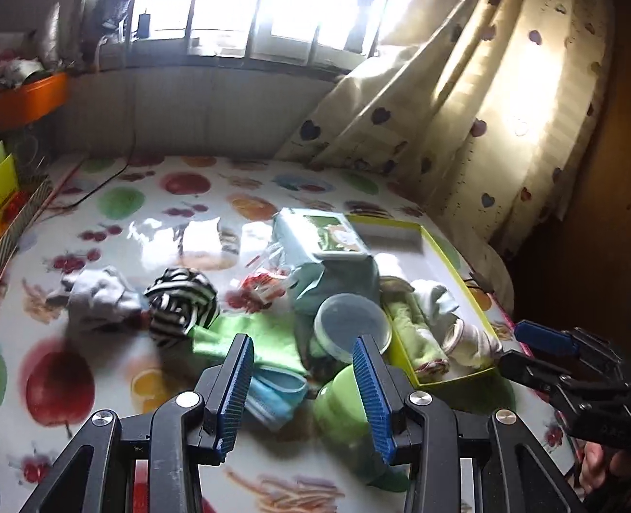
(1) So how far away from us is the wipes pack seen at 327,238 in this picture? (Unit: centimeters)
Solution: 32.7cm.
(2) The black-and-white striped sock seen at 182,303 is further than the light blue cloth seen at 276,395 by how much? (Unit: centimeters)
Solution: 3.6cm.
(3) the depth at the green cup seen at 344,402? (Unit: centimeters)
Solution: 19.3cm.
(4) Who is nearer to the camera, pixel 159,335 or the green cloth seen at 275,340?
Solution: Pixel 159,335.
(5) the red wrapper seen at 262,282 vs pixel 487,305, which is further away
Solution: Pixel 487,305.
